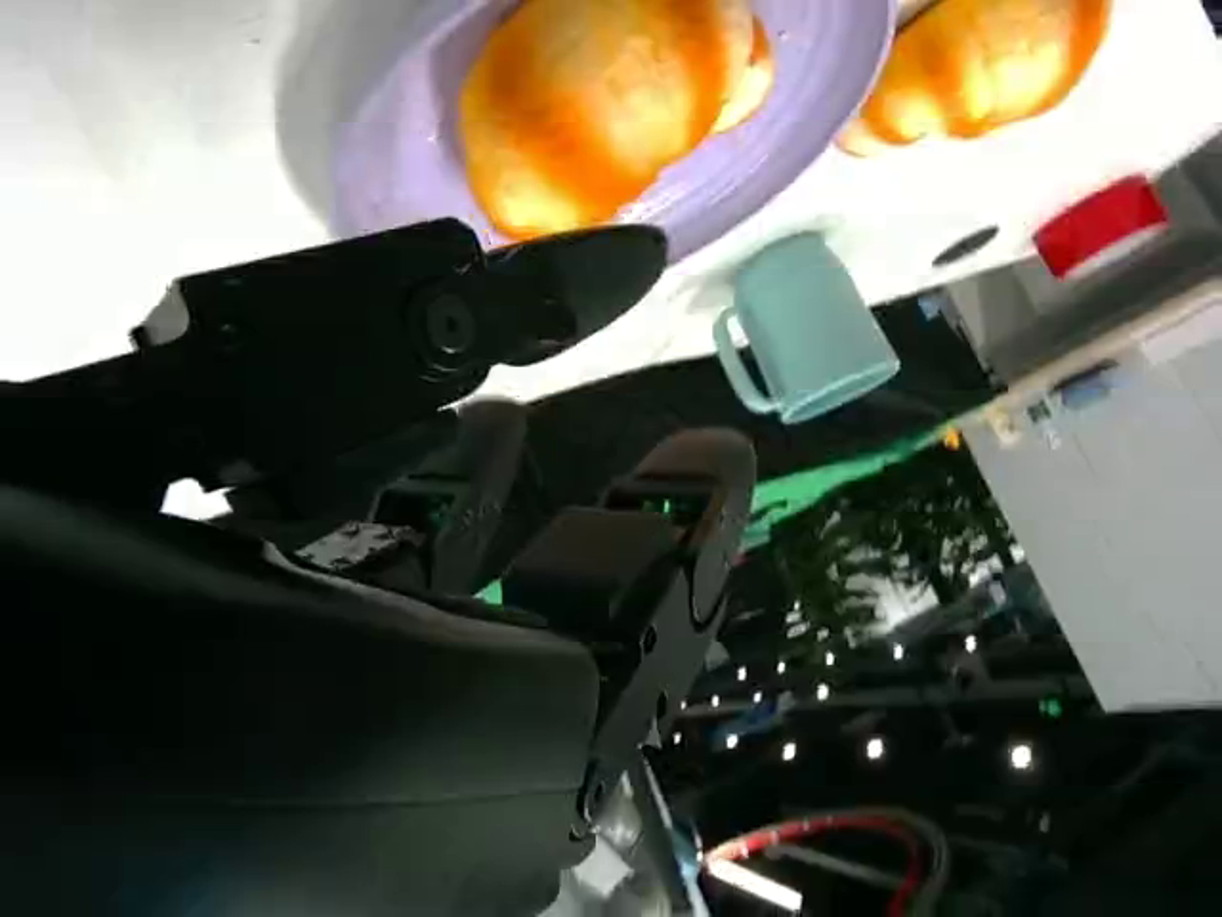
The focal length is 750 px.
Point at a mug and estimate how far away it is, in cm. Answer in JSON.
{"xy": [821, 348], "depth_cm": 43.3}
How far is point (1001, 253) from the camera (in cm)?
69.4
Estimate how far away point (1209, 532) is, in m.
2.072
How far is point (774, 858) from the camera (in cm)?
437.1
